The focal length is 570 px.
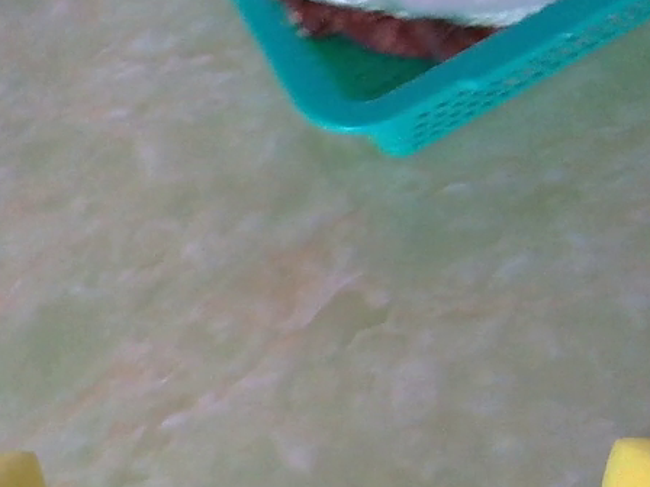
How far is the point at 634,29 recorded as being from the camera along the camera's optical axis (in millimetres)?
325

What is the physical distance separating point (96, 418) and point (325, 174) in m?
0.195

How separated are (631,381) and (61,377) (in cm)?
31.2

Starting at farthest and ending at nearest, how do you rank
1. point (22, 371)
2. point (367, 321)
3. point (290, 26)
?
point (22, 371)
point (367, 321)
point (290, 26)

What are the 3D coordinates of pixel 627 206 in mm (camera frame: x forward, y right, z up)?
(293, 156, 19)

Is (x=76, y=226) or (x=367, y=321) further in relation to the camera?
(x=76, y=226)

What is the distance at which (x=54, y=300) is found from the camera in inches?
13.97

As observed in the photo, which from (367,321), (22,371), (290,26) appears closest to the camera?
(290,26)

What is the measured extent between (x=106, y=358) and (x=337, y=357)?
141 millimetres

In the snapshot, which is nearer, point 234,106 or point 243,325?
point 243,325

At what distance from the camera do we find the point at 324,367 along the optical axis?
0.988 ft

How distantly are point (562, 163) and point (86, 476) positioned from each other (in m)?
0.316

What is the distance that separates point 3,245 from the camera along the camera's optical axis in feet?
1.246

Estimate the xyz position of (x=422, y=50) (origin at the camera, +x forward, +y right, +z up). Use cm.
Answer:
(33.1, 5.7, 11.3)

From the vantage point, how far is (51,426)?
32.5 cm

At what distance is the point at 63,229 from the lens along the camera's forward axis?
373 mm

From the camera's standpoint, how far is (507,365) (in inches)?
11.04

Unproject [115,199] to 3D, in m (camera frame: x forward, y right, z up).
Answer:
(0.371, -0.139, 0.029)

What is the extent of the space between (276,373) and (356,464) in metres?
0.063

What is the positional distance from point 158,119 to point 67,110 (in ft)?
0.259

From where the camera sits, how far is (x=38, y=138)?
0.406m

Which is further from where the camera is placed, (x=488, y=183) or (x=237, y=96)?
(x=237, y=96)

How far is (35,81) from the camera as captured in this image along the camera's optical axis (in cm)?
42.7
